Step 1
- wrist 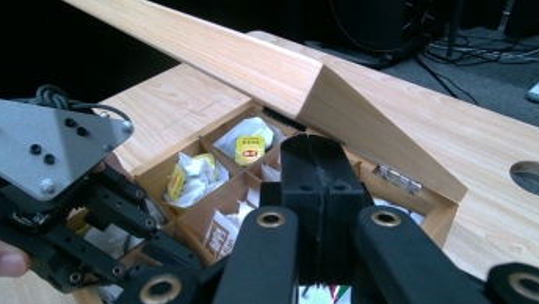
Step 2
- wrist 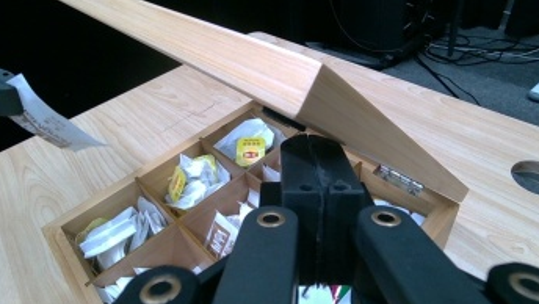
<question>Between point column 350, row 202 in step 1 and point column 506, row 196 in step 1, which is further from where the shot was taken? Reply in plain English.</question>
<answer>Farther: point column 506, row 196 in step 1</answer>
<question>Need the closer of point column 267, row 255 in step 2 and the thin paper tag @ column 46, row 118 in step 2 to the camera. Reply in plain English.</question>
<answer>Point column 267, row 255 in step 2, it seems.</answer>
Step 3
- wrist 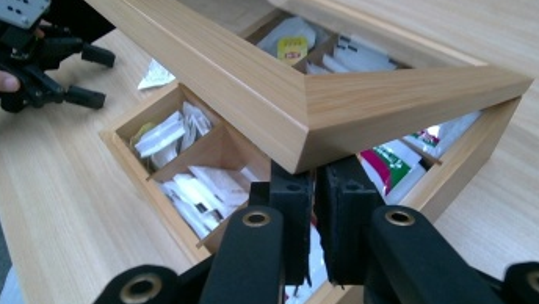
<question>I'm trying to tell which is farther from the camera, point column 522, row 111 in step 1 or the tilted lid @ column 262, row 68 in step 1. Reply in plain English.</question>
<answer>I think point column 522, row 111 in step 1.</answer>
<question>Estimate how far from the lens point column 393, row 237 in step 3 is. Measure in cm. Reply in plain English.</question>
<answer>6.3 cm or so.</answer>
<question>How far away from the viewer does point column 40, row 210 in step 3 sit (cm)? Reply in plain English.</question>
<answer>35.6 cm, roughly.</answer>
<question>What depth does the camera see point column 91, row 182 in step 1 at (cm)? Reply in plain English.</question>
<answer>Roughly 22.2 cm.</answer>
